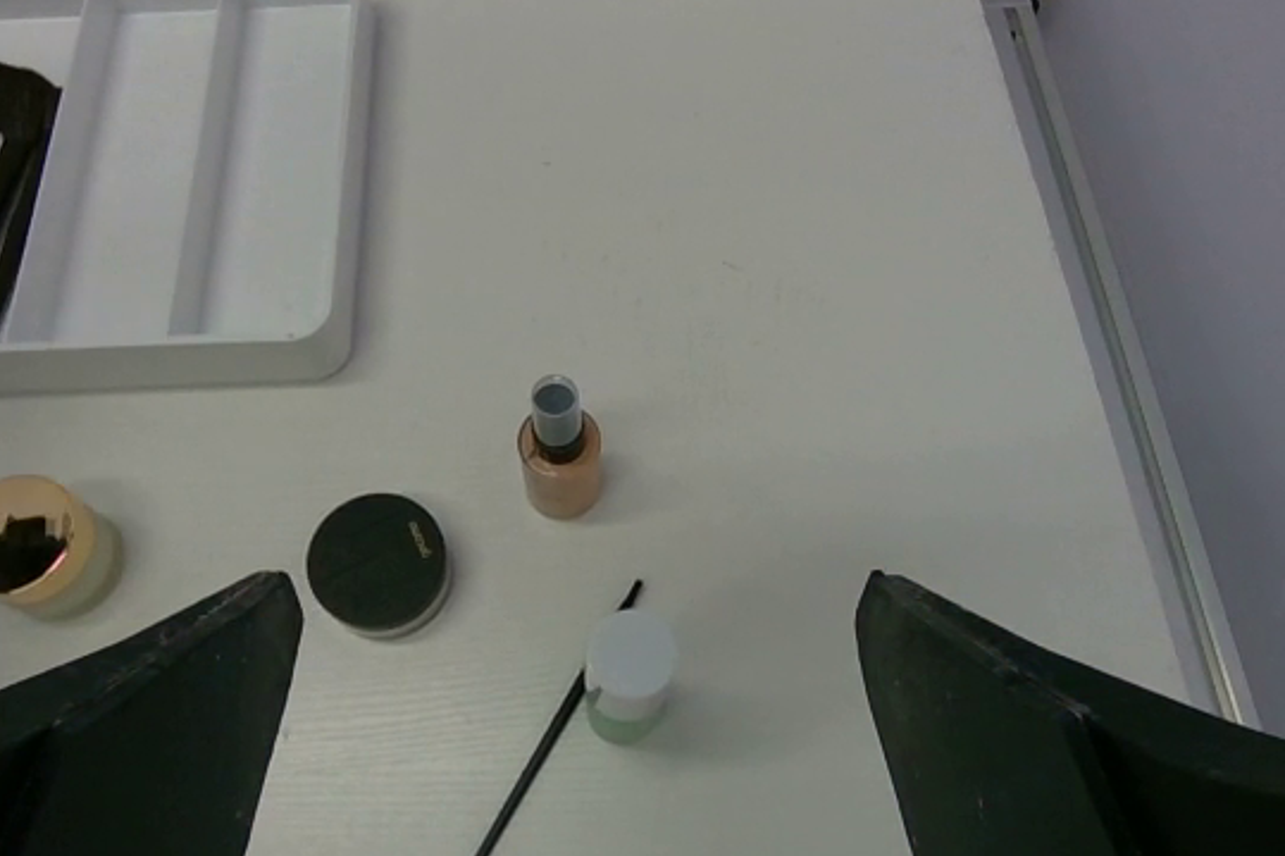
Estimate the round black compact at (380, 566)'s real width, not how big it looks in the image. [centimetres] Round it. Something like 6 cm.
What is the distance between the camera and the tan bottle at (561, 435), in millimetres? Its depth is about 379 mm.
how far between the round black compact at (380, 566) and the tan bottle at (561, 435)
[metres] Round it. My estimate is 0.11 m.
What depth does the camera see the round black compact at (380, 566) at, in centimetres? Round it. That's 42 cm.
